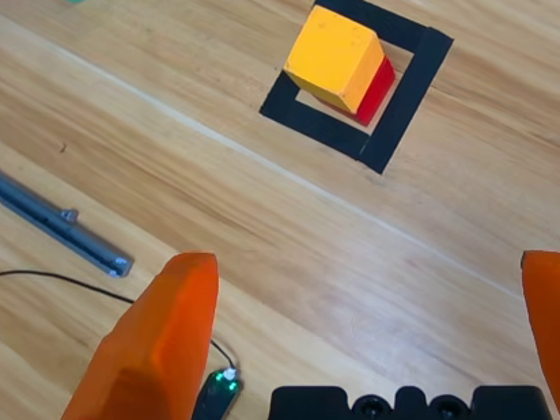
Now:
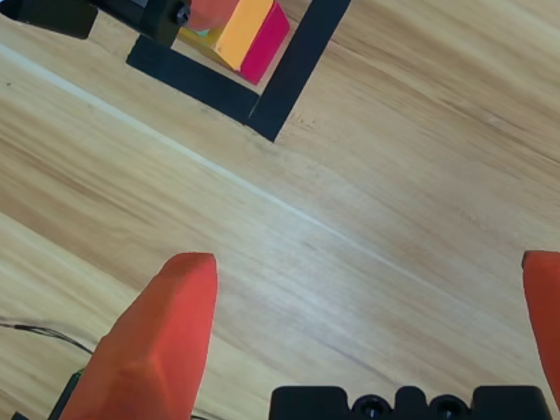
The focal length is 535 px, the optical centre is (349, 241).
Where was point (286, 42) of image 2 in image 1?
[392, 90]
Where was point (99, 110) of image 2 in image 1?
[237, 152]
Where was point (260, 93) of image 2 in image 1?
[370, 133]
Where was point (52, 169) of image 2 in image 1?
[197, 201]
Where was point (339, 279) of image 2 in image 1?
[439, 293]
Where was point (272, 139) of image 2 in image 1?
[380, 172]
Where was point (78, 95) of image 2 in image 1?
[220, 141]
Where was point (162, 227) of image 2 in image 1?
[286, 249]
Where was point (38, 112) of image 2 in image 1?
[189, 155]
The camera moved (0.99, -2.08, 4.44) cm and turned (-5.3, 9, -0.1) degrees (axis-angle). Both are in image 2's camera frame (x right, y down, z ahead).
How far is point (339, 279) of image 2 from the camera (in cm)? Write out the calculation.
In image 1: (439, 293)
Lens distortion: small
Corrected for the turn = (439, 293) rotated by (5.3, -9, 0.1) degrees = (354, 243)
Parallax in y = 243 - 279 = -36 px
Pixels from centre = 243 - 241 = 2 px
Depth = (focal length × move down - pixels from centre × move ahead) / parallax = (535 × (-2.08) - 2 × 4.44) / (-36) = (-1112.8 - 8.88) / (-36) = -1121.68 / (-36) = 31.2 cm
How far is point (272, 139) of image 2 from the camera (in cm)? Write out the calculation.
In image 1: (380, 172)
Lens distortion: small
Corrected for the turn = (380, 172) rotated by (5.3, -9, 0.1) degrees = (296, 121)
Parallax in x = 296 - 272 = 24 px
Pixels from centre = 296 - 349 = -53 px
Depth = (focal length × move right - pixels from centre × move ahead) / parallax = (535 × 0.99 - (-53) × 4.44) / 24 = (529.65 - (-235.32)) / 24 = 764.97 / 24 = 31.9 cm
